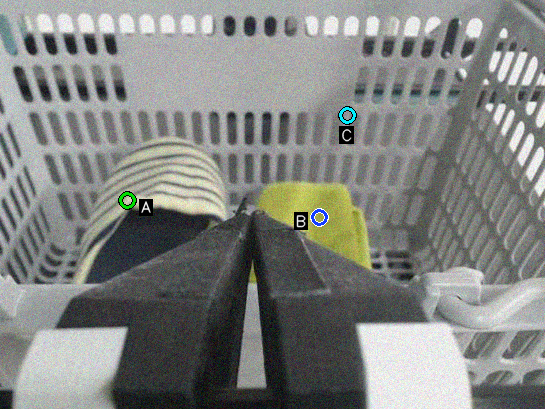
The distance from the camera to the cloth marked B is 43.3 cm.
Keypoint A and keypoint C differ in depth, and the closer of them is keypoint A.
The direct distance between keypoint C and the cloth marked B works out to 9.7 cm.
